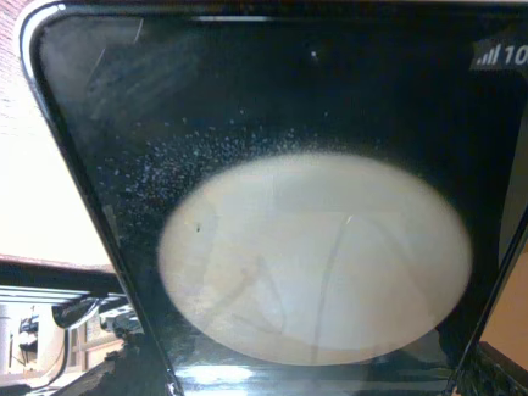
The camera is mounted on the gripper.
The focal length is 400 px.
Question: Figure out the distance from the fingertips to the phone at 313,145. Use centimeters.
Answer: About 6 centimeters

